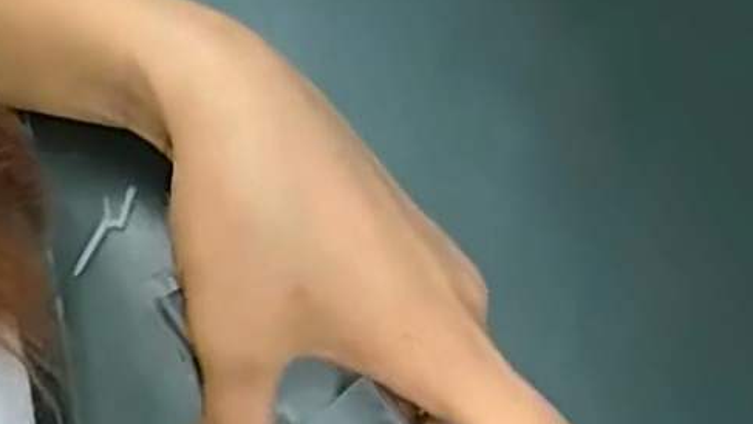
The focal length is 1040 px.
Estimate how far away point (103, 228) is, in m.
0.300
